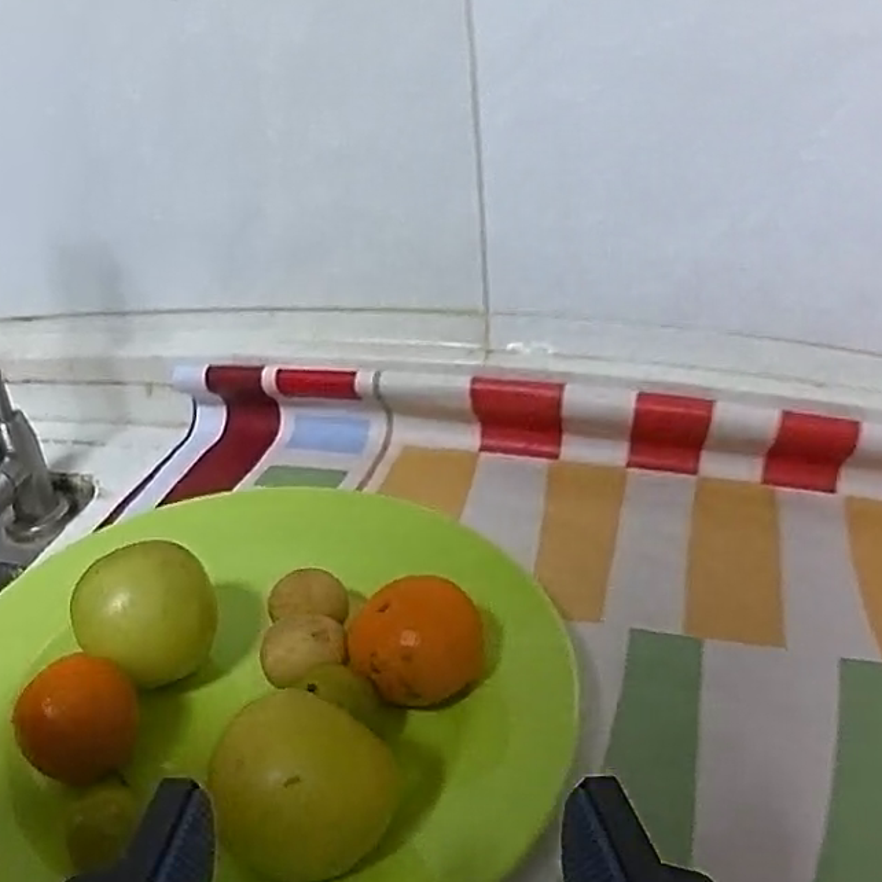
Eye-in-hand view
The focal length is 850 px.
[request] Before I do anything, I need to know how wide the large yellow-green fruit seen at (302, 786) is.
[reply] approx. 46 mm
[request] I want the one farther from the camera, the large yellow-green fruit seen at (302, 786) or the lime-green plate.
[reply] the lime-green plate
